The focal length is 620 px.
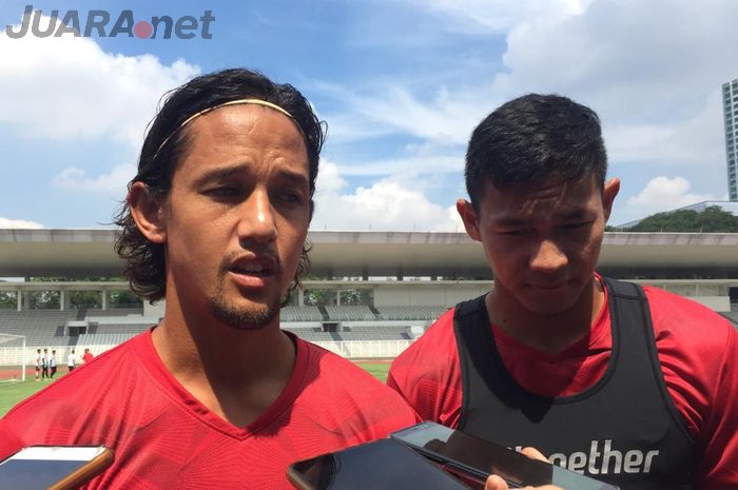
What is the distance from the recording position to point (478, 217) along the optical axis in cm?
225

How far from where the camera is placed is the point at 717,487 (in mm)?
2072

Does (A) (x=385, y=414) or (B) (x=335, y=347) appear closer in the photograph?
(A) (x=385, y=414)

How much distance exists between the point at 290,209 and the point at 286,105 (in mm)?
390

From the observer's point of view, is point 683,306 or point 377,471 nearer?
point 377,471

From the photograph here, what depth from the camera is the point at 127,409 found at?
5.47 ft

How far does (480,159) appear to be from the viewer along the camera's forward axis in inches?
86.2

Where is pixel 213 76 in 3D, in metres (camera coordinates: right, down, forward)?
(-0.51, -0.55, 2.01)

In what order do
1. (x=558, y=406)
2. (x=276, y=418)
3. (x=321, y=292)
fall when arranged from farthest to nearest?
(x=321, y=292) → (x=558, y=406) → (x=276, y=418)

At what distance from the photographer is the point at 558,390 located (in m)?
2.14

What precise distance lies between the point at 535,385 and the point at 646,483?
46 centimetres

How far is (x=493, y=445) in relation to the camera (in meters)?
1.16

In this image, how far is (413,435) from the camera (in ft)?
3.85

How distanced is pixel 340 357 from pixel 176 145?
33.3 inches

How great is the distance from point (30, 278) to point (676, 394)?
49057mm

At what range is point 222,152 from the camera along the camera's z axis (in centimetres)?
179

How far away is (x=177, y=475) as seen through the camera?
5.23ft

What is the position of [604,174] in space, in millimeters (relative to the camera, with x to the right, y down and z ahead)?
(837, -251, 2199)

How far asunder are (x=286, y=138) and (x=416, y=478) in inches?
44.5

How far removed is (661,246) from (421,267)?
15.5m

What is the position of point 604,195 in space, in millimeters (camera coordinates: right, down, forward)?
(853, -179, 2242)

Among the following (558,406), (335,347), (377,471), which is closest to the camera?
(377,471)

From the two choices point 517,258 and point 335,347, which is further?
point 335,347
